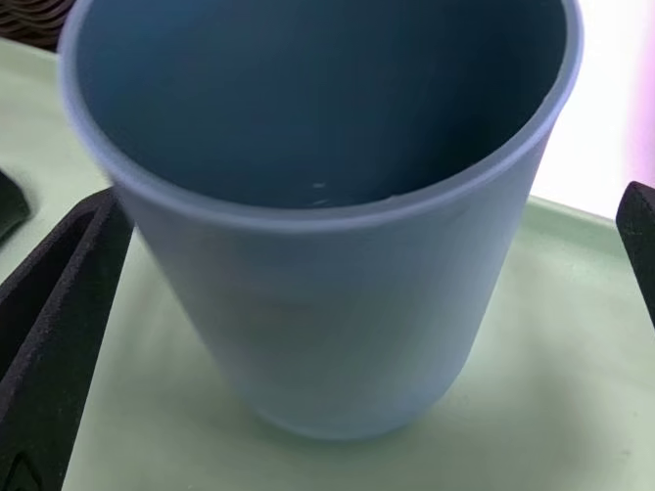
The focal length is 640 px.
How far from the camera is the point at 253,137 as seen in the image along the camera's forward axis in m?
0.143

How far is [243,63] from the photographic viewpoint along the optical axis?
0.128m

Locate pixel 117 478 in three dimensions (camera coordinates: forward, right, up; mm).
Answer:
(160, -53, -59)

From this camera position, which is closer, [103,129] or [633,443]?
[103,129]

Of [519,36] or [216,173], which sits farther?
[216,173]

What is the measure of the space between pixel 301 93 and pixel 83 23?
0.058 metres

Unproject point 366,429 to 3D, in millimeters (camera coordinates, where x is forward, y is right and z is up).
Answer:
(152, 9, -44)

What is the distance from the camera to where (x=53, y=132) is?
225mm

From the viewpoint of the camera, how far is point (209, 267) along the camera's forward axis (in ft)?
0.277

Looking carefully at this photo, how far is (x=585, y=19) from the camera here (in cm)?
25.4

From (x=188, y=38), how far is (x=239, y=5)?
12 millimetres

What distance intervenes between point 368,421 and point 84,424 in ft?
0.254

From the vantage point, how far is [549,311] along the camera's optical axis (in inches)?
7.12

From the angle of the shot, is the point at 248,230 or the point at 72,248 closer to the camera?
the point at 248,230

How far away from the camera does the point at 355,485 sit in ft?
0.516

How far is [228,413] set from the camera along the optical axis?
0.552 ft

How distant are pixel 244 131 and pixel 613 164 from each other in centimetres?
13.4
